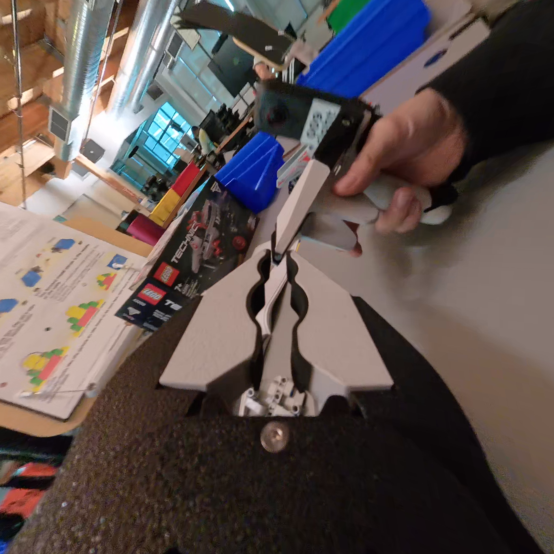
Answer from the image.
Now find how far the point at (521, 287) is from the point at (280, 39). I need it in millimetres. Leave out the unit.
1378
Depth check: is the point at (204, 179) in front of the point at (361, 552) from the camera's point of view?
No.
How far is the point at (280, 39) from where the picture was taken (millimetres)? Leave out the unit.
1026
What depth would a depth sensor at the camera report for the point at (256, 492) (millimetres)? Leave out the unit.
42
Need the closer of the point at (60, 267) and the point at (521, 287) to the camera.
point at (521, 287)
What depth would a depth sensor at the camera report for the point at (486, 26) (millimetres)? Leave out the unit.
348
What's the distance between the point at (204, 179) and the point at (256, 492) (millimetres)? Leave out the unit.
2672
